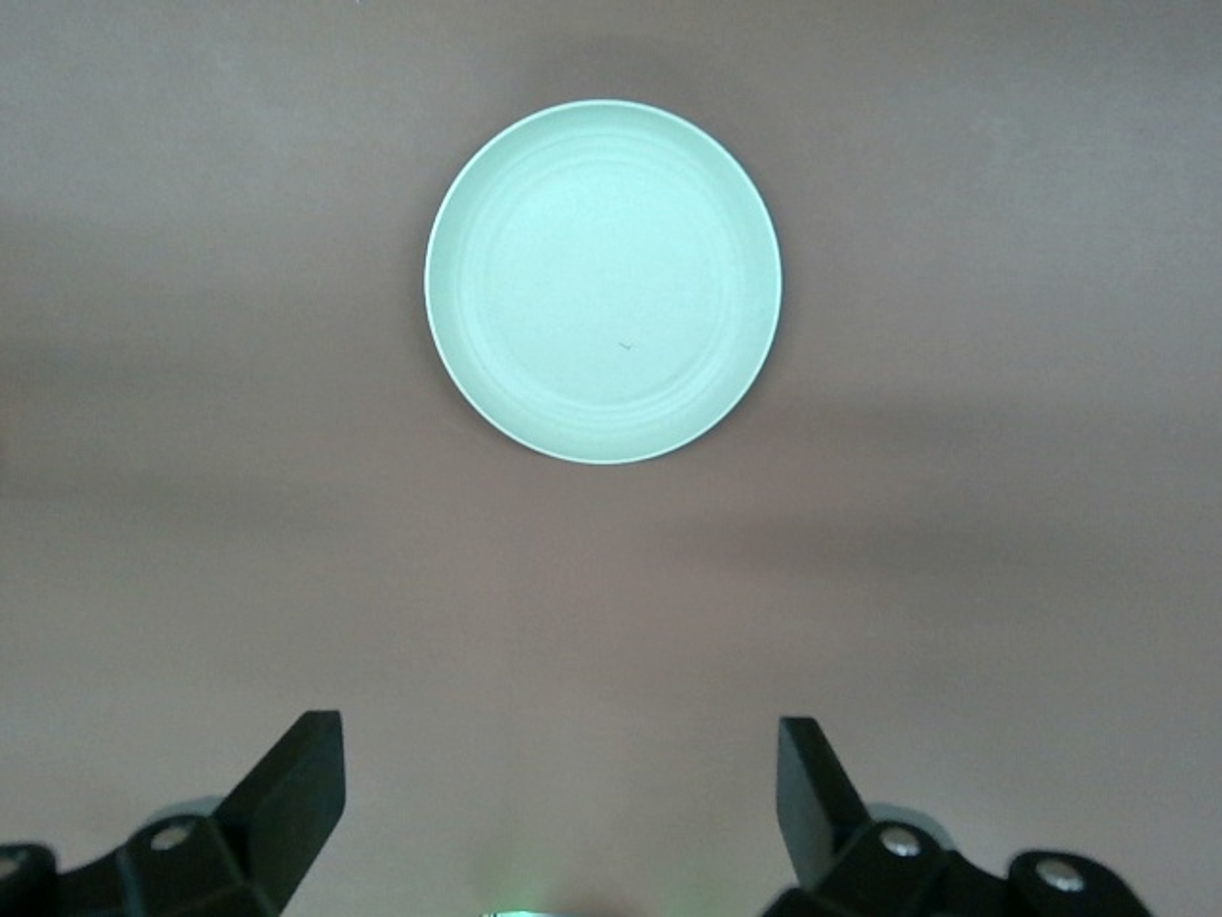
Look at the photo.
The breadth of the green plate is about 22.6 cm.
